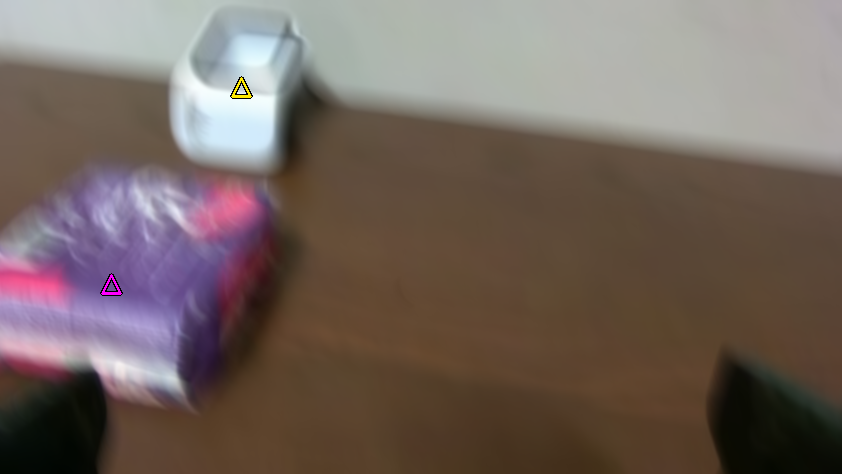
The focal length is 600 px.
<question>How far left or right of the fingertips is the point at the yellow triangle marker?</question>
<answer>Roughly 125 millimeters to the left.</answer>
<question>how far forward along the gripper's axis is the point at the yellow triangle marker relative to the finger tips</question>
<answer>380 millimeters forward.</answer>
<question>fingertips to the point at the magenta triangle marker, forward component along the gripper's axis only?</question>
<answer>The point at the magenta triangle marker: 155 millimeters.</answer>
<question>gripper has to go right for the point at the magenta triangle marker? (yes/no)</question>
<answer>no</answer>
